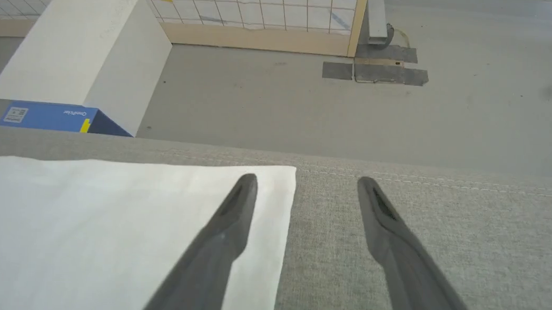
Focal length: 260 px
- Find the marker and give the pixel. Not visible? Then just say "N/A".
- N/A
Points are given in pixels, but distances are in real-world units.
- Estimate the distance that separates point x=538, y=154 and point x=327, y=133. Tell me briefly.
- It comes to 0.450 m.
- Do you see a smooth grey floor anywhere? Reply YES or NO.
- YES
